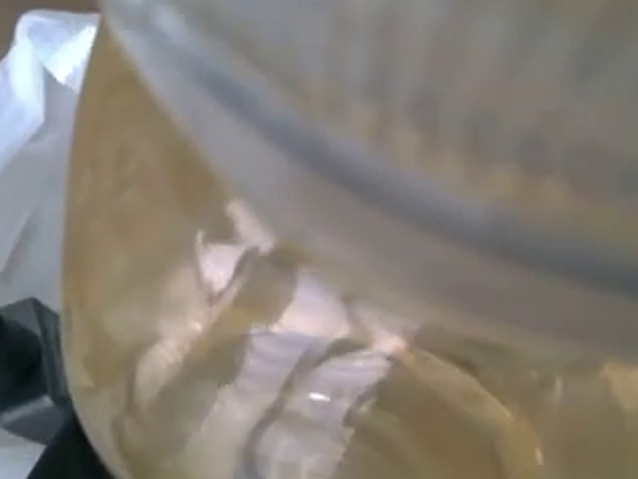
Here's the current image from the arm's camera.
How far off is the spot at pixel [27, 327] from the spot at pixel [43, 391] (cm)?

3.6 cm or so.

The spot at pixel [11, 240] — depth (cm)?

Roughly 44.4 cm.

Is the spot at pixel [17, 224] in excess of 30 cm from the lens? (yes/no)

yes

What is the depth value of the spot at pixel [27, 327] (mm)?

Depth: 345 mm.

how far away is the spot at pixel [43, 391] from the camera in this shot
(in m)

I'd say 0.335 m.

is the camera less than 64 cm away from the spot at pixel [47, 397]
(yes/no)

yes

